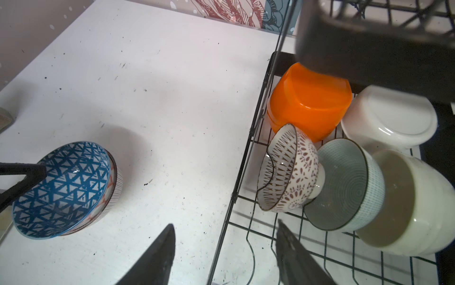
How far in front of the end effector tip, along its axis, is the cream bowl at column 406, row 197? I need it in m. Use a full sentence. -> Along the tool axis, the cream bowl at column 406, row 197 sits beyond the tool tip by 0.054 m.
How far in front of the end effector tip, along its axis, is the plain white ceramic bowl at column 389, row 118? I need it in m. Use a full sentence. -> Along the tool axis, the plain white ceramic bowl at column 389, row 118 sits beyond the tool tip by 0.152 m.
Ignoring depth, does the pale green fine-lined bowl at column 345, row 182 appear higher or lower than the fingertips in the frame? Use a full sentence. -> The pale green fine-lined bowl at column 345, row 182 is higher in the frame.
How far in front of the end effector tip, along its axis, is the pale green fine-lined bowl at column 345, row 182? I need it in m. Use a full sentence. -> Along the tool axis, the pale green fine-lined bowl at column 345, row 182 sits beyond the tool tip by 0.091 m.
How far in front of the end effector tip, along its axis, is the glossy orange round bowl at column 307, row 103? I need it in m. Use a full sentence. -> Along the tool axis, the glossy orange round bowl at column 307, row 103 sits beyond the tool tip by 0.148 m.
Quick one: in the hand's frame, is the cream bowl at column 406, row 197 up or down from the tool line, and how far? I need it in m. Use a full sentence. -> For the arm to point straight at the cream bowl at column 406, row 197, its up/down shift in the gripper's frame is 0.031 m down.
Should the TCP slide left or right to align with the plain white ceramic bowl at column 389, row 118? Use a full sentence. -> For alignment with the plain white ceramic bowl at column 389, row 118, the direction of travel is right.
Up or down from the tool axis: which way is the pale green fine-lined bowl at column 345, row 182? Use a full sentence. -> For pointing at the pale green fine-lined bowl at column 345, row 182, the required vertical shift in the gripper frame is down.
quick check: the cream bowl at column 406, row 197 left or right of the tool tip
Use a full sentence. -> With the gripper as reference, the cream bowl at column 406, row 197 sits to the right.
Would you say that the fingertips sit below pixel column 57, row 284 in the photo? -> No.
